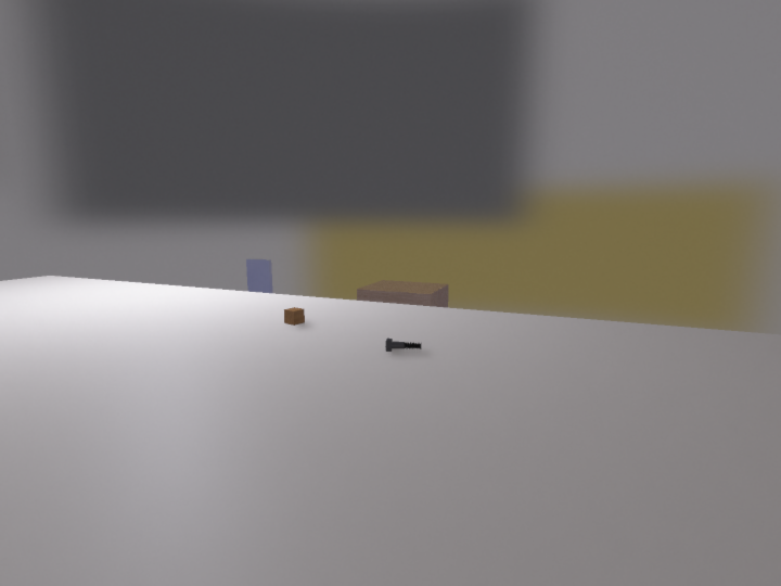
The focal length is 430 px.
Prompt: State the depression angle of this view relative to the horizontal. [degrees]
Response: about 10°

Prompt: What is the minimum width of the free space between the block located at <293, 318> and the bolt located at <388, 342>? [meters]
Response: about 0.158m

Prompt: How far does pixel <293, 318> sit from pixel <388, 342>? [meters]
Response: about 0.169m

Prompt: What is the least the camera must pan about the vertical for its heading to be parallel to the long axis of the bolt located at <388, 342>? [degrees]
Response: about 84°

